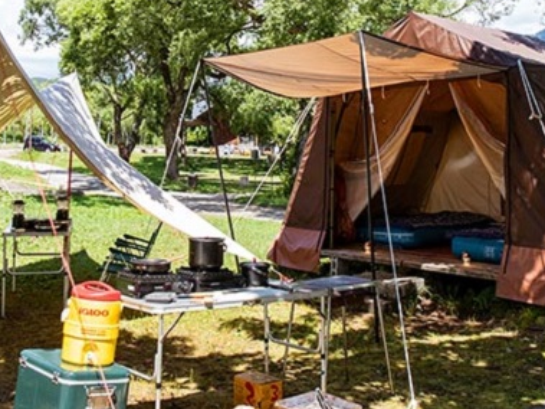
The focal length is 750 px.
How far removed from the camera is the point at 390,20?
11.9 metres

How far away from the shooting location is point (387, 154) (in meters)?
7.46

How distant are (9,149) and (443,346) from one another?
139 ft

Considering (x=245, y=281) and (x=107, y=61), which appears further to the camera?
(x=107, y=61)

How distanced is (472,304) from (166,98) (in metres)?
18.6

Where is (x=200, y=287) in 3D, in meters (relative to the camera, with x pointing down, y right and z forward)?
(0.41, -0.35, 3.70)

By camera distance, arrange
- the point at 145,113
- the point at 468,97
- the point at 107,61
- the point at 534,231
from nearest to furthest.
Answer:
the point at 534,231 → the point at 468,97 → the point at 107,61 → the point at 145,113

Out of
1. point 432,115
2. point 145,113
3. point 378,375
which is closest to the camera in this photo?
point 378,375

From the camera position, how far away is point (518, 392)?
4543mm

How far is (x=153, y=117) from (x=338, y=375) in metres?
27.6

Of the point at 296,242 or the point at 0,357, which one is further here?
the point at 296,242

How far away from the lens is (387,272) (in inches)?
292

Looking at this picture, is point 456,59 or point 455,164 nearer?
point 456,59

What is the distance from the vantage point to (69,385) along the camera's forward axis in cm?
321

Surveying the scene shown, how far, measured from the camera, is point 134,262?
3676 millimetres

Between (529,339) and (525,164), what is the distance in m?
1.41

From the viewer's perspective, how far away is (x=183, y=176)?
23.2m

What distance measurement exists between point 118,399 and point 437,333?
11.0 ft

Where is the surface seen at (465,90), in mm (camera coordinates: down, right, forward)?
(-1110, 1872, 7244)

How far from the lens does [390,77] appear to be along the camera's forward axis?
20.5 feet

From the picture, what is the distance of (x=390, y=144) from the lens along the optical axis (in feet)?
24.3

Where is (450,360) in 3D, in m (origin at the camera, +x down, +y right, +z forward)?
(1.09, 1.25, 5.24)

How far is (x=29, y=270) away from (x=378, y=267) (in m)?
3.70
